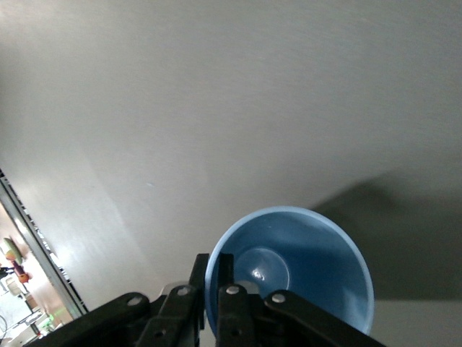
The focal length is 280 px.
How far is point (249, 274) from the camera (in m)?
0.208
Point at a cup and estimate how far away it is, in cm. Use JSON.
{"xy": [289, 275], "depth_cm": 20.3}
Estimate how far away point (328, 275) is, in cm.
16.7
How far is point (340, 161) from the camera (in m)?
0.172
